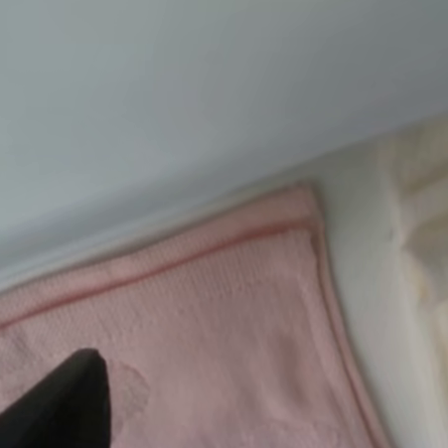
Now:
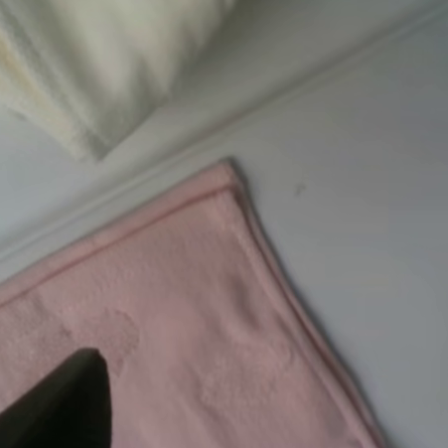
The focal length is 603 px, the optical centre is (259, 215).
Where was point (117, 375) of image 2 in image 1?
[113, 442]
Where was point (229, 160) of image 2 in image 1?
[311, 185]
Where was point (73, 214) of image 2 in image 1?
[86, 230]
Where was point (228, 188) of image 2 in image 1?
[305, 225]
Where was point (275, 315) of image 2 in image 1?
[328, 390]
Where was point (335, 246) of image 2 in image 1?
[421, 315]
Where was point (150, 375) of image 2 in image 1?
[155, 446]
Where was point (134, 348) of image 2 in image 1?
[140, 411]
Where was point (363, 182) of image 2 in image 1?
out of view
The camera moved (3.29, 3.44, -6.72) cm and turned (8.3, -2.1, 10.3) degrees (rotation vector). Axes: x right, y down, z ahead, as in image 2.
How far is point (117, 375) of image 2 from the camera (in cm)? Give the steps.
In image 1: (113, 442)
Lens distortion: small
With the camera's turn undone = (113, 442) rotated by (-8.3, 2.1, -10.3) degrees = (180, 568)
Shift in y = 568 - 375 = 193 px
Pixels from centre = 568 - 215 = 353 px
Depth = (focal length * move down - pixels from centre * move ahead) / shift = (603 * 3.44 - 353 * (-6.72)) / 193 = (2074.32 - (-2372.16)) / 193 = 4446.48 / 193 = 23.0 cm
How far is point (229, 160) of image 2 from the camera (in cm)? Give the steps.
In image 1: (311, 185)
Lens distortion: small
With the camera's turn undone = (311, 185) rotated by (-8.3, 2.1, -10.3) degrees = (335, 261)
Shift in x = 335 - 229 = 106 px
Pixels from centre = 335 - 259 = 76 px
Depth = (focal length * move right - pixels from centre * move ahead) / shift = (603 * 3.29 - 76 * (-6.72)) / 106 = (1983.87 - (-510.72)) / 106 = 2494.59 / 106 = 23.5 cm
